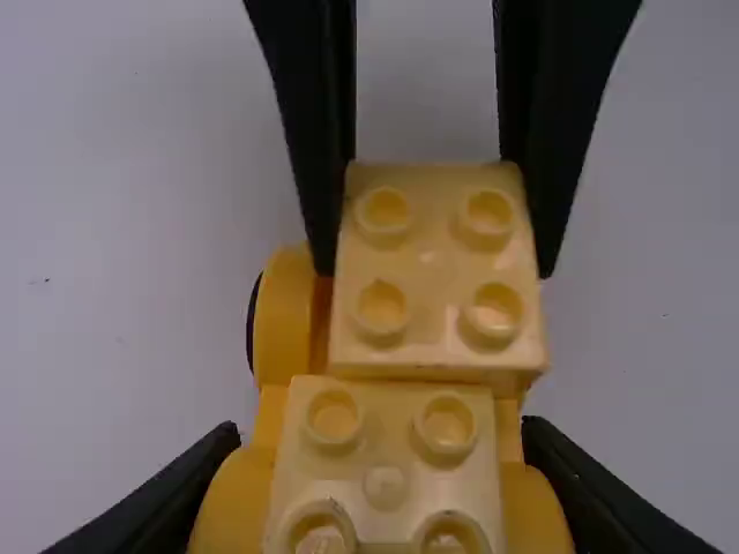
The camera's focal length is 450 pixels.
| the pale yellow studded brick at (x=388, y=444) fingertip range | 30 mm |
